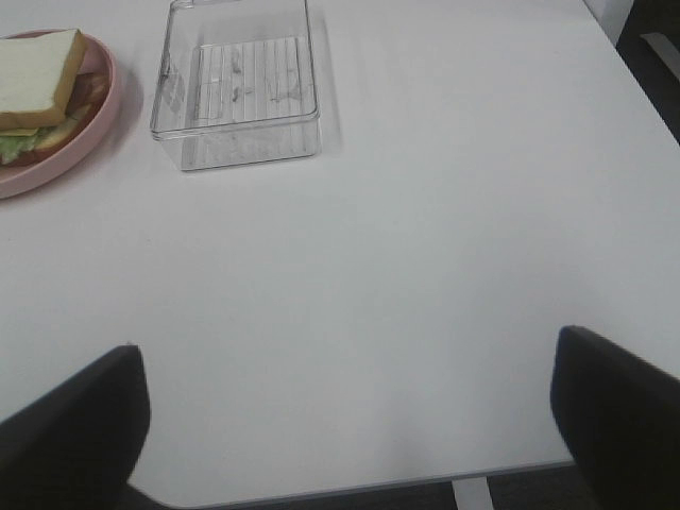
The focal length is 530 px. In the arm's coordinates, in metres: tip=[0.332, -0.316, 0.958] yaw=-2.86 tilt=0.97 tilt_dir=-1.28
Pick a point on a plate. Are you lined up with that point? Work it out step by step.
Plate: pixel (17, 180)
Spot straight below the gripper: (338, 509)
Offset right in the image ≈ -0.249 m
Offset up in the image ≈ 0.233 m
Image right, in the arm's axes = (cos(yaw), sin(yaw)) = (cos(-2.86), sin(-2.86)) = (-0.961, -0.278)
Image up, in the arm's axes = (-sin(yaw), cos(yaw)) = (0.278, -0.961)
Move = offset right · image right + offset up · image up = -0.249 · (-0.961, -0.278) + 0.233 · (0.278, -0.961) = (0.304, -0.155) m
Goal = tip + move = (0.332, -0.316) + (0.304, -0.155) = (0.636, -0.471) m
Length of the move = √(0.304² + (-0.155)²) = 0.341 m
Lined up (within 0.02 m)? 0.341 ≥ 0.02, so no
